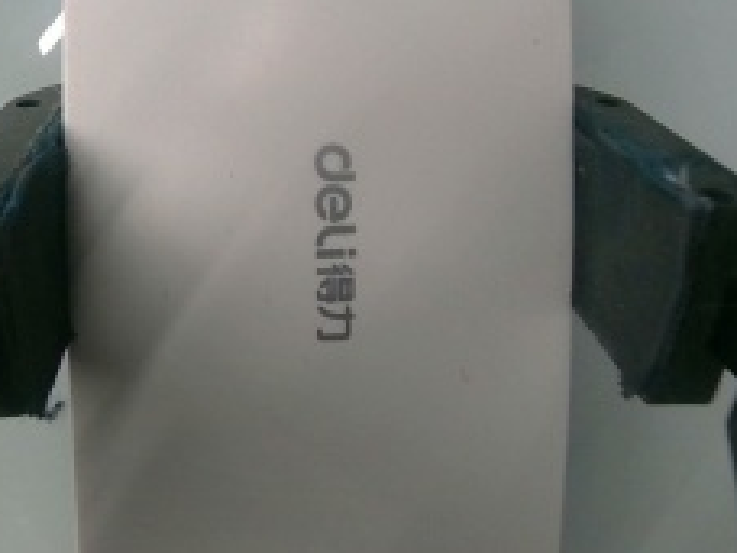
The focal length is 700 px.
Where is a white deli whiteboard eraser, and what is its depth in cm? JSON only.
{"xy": [318, 92], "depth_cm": 8.6}
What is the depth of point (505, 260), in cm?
8.8
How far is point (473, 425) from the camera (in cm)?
9.0
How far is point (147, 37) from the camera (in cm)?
8.5
